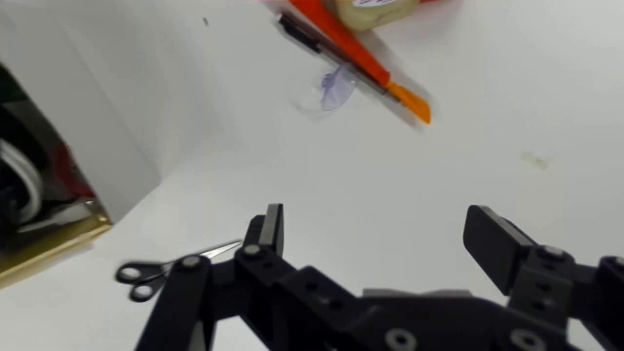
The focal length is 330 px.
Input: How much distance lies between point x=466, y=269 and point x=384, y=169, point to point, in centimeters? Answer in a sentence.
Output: The actual distance between point x=466, y=269 and point x=384, y=169 is close to 16.9cm.
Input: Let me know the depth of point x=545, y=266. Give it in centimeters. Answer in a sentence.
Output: Judging by eye, point x=545, y=266 is 10.6cm from the camera.
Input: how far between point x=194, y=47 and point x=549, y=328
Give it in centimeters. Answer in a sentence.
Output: The distance separating point x=194, y=47 and point x=549, y=328 is roughly 31.8cm.
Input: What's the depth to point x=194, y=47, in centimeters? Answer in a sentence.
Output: From where the picture was taken, point x=194, y=47 is about 30.5cm away.
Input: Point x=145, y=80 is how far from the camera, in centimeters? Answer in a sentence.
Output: The camera's distance to point x=145, y=80 comes out to 31.3cm.
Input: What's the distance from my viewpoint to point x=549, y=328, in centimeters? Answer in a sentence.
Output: Seen from the camera, point x=549, y=328 lies at a depth of 7.3cm.
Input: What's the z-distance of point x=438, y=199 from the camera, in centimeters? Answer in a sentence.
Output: Point x=438, y=199 is at a depth of 36.9cm.
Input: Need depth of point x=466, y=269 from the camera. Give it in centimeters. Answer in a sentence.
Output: The estimated depth of point x=466, y=269 from the camera is 40.2cm.
